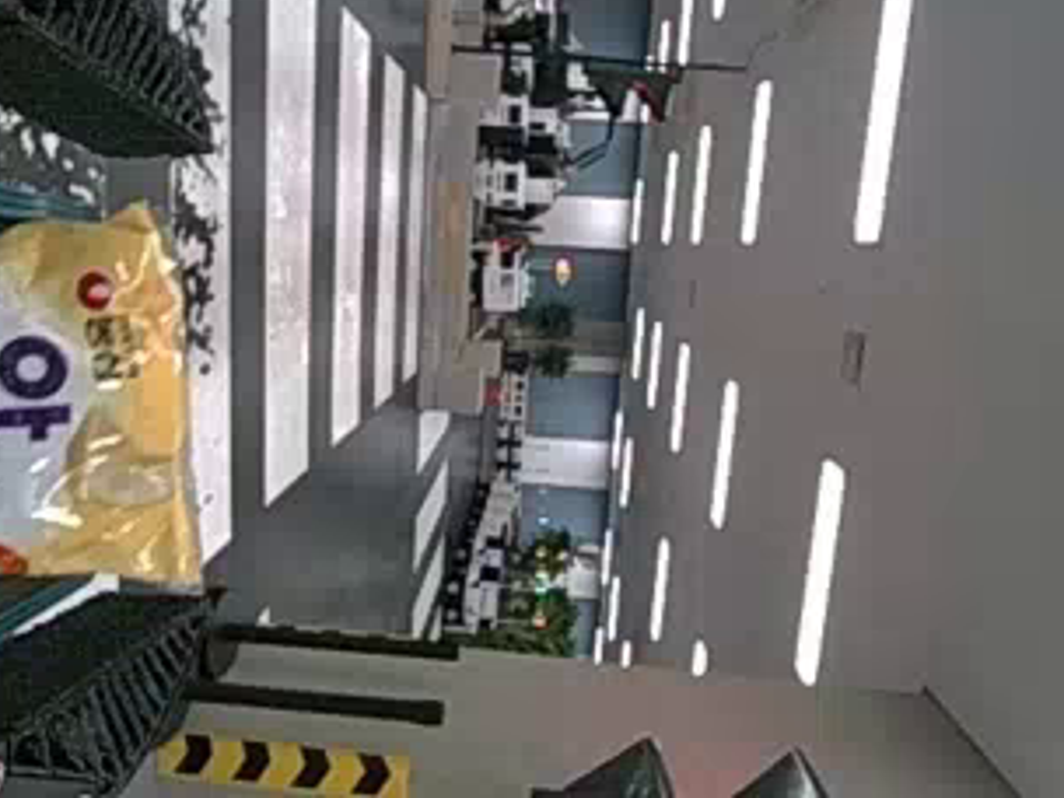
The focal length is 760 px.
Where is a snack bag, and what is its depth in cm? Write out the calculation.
Pixel: (22, 323)
Edges: (28, 225), (28, 572)
Apparent span = 572 - 225 = 347 px
Real span ~ 15.7 cm
Distance = focal length * real span / apparent span = 760 * 15.7 / 347 = 34.4 cm
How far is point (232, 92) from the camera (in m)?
2.57
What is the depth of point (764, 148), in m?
5.90
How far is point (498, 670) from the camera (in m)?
2.93
